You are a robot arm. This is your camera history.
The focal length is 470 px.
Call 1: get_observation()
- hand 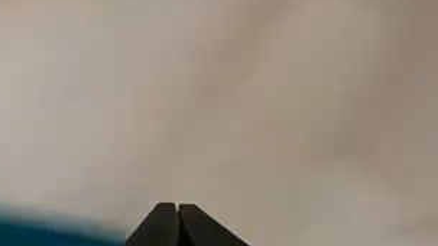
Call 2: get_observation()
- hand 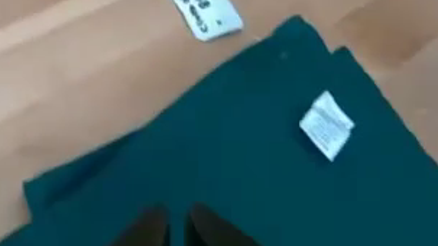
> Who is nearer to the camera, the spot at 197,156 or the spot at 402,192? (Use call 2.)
The spot at 197,156
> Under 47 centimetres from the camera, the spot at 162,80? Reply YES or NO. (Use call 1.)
YES
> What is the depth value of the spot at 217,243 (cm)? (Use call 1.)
8.3 centimetres
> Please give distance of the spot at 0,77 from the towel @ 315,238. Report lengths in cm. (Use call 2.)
17.9 centimetres
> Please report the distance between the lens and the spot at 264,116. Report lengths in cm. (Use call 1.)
20.5 centimetres
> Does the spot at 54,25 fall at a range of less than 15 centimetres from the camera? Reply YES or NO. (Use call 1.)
NO
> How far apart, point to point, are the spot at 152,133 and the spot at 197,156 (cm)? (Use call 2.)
2.6 centimetres
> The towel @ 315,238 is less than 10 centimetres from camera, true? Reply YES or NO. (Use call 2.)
NO
